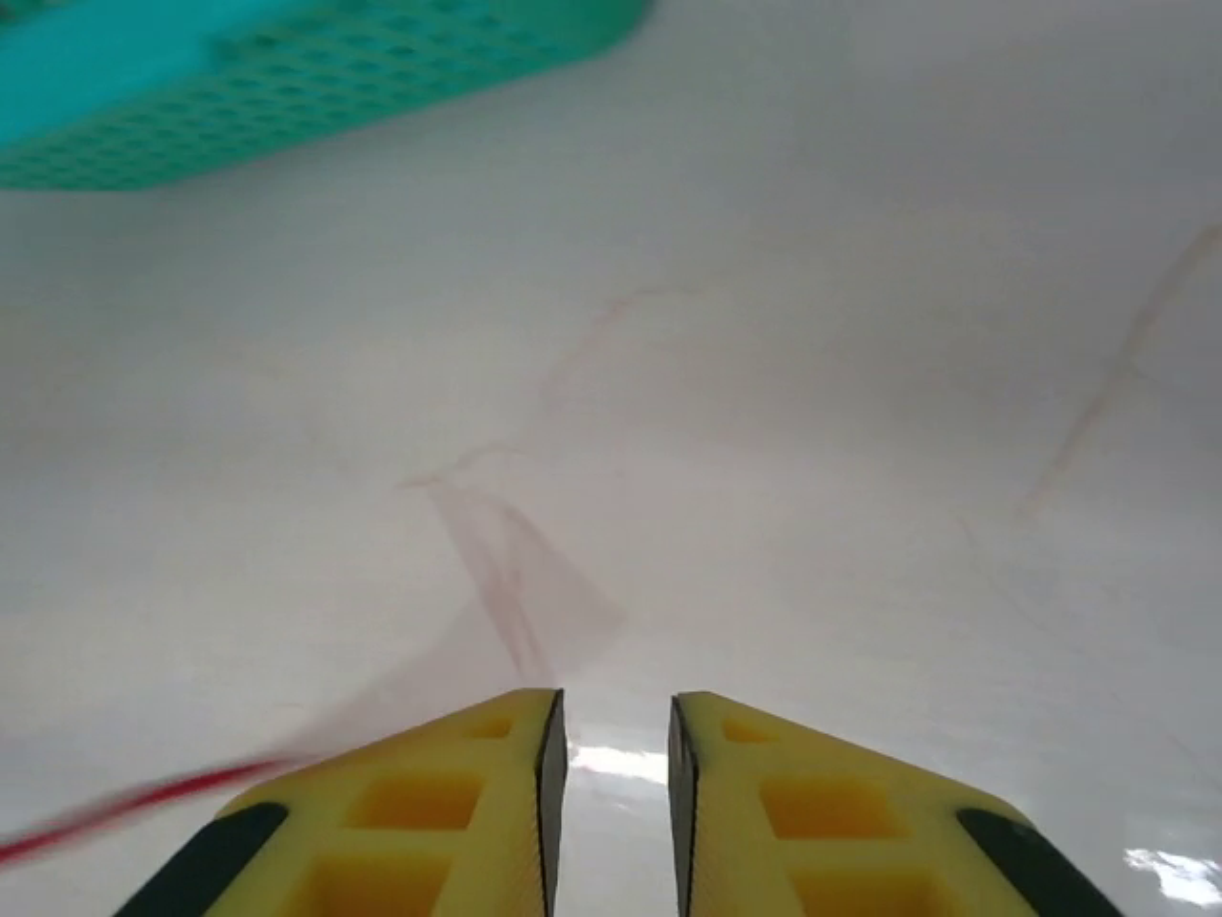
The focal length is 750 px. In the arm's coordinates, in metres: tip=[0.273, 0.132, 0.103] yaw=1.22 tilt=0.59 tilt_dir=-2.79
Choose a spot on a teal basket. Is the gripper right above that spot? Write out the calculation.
Teal basket: at (128, 94)
Where the gripper would land: (769, 592)
Offset right in the image ~ -0.074 m
Offset up in the image ~ 0.086 m
Image right, in the arm's axes = (cos(yaw), sin(yaw)) = (cos(1.22), sin(1.22)) = (0.344, 0.939)
Image up, in the arm's axes = (-sin(yaw), cos(yaw)) = (-0.939, 0.344)
Move = offset right * image right + offset up * image up = -0.074 * (0.344, 0.939) + 0.086 * (-0.939, 0.344) = (-0.106, -0.040) m
Target = tip + move = (0.273, 0.132) + (-0.106, -0.040) = (0.167, 0.092) m
Distance to move = sqrt((-0.106)**2 + (-0.040)**2) = 0.113 m
Lined up (within 0.02 m)? 0.113 >= 0.02, so no
